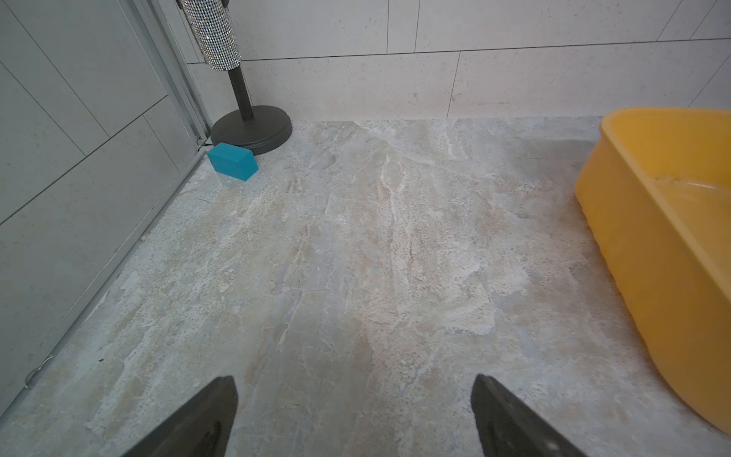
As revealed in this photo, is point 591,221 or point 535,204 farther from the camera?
point 535,204

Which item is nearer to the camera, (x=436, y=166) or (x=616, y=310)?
(x=616, y=310)

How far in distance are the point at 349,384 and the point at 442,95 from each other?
382mm

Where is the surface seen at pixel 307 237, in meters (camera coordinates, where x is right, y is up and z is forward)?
(-0.047, 0.000, 0.242)

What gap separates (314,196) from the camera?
279 mm

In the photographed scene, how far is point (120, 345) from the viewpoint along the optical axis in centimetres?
18.8

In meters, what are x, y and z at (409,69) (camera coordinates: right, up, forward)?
(0.075, 0.224, 0.362)

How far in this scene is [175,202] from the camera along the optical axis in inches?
11.40

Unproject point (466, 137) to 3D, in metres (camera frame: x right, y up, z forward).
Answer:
(0.144, 0.123, 0.335)

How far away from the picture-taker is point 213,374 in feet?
0.56

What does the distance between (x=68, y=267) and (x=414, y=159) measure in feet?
1.21

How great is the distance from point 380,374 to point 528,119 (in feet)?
1.24

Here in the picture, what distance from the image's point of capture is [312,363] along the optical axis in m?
0.17

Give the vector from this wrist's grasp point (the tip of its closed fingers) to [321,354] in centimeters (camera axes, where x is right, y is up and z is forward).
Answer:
(-2.4, -2.5, 8.0)

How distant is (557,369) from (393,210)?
168 millimetres

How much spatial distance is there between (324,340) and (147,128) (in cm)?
35.2

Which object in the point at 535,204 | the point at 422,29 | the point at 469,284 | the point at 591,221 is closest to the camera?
the point at 469,284

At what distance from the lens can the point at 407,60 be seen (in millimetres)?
357

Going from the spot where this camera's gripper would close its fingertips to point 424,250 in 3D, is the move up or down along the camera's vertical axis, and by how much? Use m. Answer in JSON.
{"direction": "up", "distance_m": 0.040}

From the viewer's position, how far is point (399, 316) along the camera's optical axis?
0.621 ft

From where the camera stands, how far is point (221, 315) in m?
0.20

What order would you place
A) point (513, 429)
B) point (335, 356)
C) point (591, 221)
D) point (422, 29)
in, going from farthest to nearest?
point (422, 29)
point (591, 221)
point (335, 356)
point (513, 429)

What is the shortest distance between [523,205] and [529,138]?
0.420 feet

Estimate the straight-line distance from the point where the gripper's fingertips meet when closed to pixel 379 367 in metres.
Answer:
0.08

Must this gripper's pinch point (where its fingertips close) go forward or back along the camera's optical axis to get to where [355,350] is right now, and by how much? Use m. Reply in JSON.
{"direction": "forward", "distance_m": 0.080}

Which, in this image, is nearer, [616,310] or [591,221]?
[616,310]

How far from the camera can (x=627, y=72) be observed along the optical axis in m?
0.36
